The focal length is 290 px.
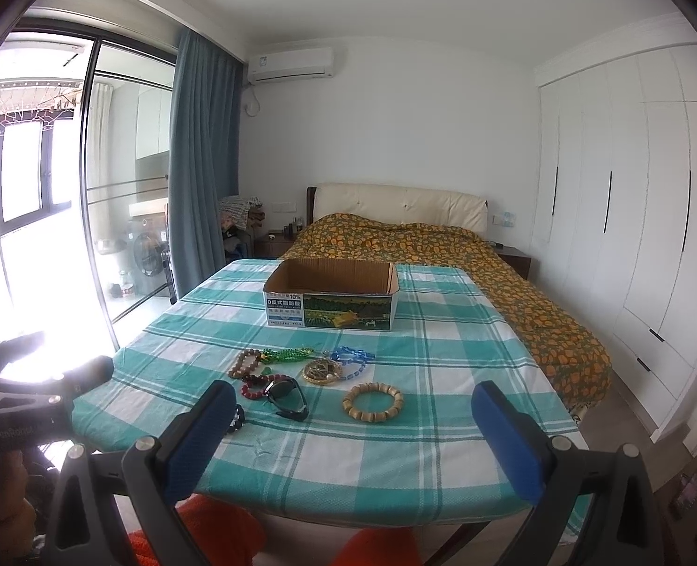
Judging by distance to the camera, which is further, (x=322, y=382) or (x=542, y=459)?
(x=322, y=382)

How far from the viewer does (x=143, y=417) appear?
0.33 m

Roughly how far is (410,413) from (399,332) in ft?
0.78

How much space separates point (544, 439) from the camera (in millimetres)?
66

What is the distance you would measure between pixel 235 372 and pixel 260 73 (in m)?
2.89

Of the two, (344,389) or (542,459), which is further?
(344,389)

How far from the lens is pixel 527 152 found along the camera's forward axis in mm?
2383

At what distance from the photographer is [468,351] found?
529 mm

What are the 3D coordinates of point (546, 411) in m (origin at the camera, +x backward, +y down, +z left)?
(-0.349, 0.204, -0.321)

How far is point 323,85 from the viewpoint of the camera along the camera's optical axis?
7.756 ft

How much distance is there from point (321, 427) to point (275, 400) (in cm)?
8.5

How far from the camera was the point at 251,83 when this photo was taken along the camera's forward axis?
2.32 m

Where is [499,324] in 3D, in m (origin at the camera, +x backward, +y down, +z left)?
(-0.621, 0.096, -0.363)

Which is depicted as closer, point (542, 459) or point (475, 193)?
point (542, 459)

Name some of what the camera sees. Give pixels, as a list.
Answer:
- tan bracelet (373,400)

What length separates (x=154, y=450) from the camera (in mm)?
63

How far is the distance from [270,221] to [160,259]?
120.6 centimetres

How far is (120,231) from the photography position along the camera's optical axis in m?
2.34
